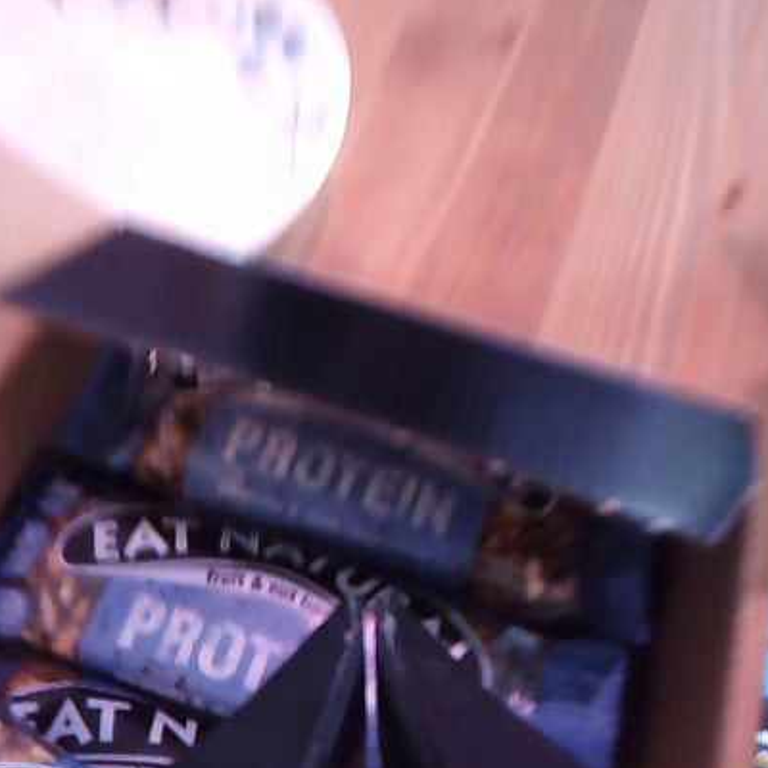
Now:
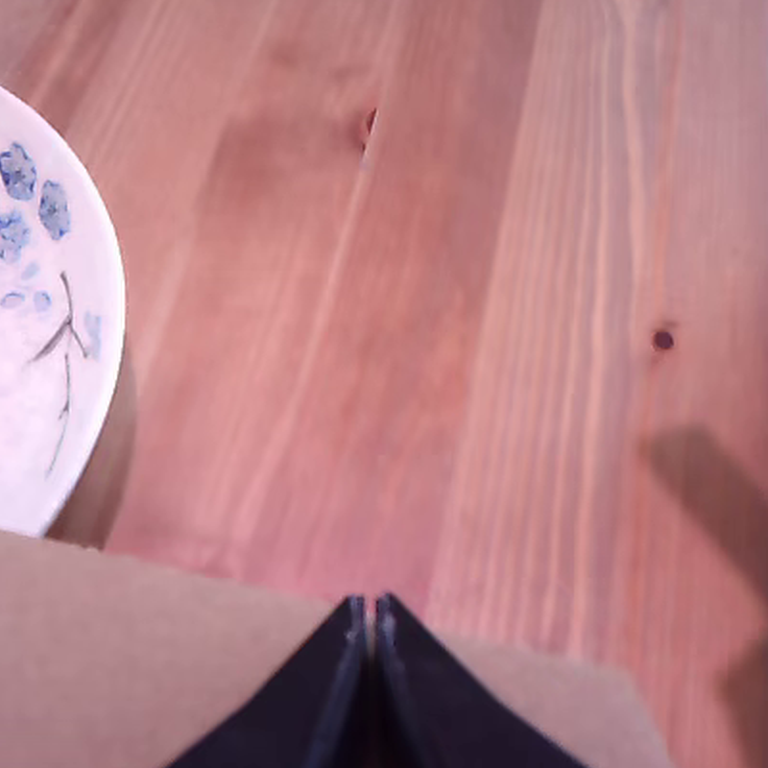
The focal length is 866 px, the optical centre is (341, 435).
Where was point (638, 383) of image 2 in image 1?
[709, 220]
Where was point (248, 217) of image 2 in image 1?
[422, 79]
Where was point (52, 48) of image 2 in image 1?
out of view
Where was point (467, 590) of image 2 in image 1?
[567, 334]
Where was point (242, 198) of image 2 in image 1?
[418, 66]
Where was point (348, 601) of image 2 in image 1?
on the gripper
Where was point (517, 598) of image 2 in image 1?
[603, 343]
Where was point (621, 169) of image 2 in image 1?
[711, 78]
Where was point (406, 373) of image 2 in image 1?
[533, 193]
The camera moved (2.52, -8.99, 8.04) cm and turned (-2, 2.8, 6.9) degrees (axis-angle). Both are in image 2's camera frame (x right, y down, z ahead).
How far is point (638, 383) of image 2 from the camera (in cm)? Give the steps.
Match in image 1: (709, 220)
Lens distortion: small
Without the rotation = (709, 220) rotated by (2, -2.8, -6.9) degrees = (634, 152)
Shift in y = 152 - 383 = -231 px
Pixels from centre = 152 - 435 = -283 px
Depth = (focal length · move down - pixels from centre · move ahead) / shift = (866 · (-8.99) - (-283) · 8.04) / (-231) = (-7785.34 - (-2275.32)) / (-231) = -5510.02 / (-231) = 23.9 cm
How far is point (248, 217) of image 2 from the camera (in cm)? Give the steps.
Match in image 1: (422, 79)
Lens distortion: small
Without the rotation = (422, 79) rotated by (2, -2.8, -6.9) degrees = (335, 39)
Shift in y = 39 - 217 = -178 px
Pixels from centre = 39 - 435 = -396 px
Depth = (focal length · move down - pixels from centre · move ahead) / shift = (866 · (-8.99) - (-396) · 8.04) / (-178) = (-7785.34 - (-3183.84)) / (-178) = -4601.5 / (-178) = 25.9 cm
